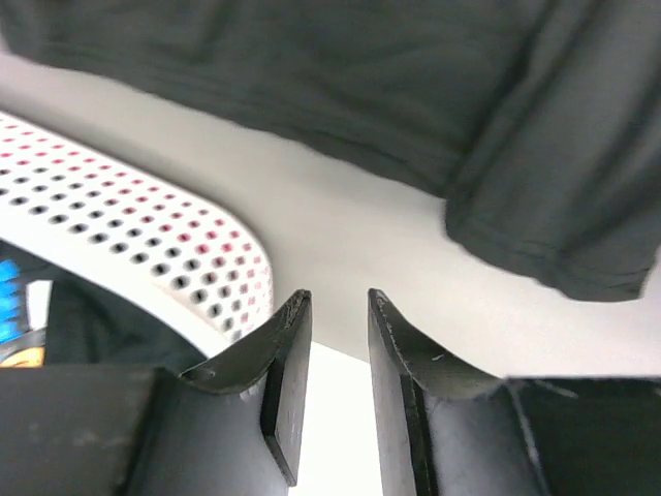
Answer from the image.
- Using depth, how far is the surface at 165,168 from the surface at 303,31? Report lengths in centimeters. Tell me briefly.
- It comes to 13.6 cm.
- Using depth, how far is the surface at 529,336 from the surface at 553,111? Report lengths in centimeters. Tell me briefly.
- It comes to 15.7 cm.
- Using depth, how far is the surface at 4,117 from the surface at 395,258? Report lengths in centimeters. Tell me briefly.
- It comes to 25.7 cm.
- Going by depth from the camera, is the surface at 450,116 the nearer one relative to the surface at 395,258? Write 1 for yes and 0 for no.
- 1
